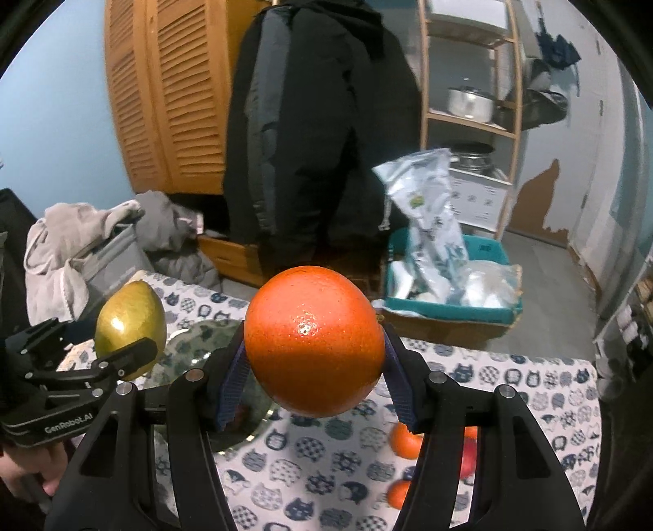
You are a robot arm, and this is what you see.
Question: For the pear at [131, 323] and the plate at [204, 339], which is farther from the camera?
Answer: plate

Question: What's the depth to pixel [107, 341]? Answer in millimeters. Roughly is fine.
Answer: 128

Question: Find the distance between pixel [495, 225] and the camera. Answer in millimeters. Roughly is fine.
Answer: 621

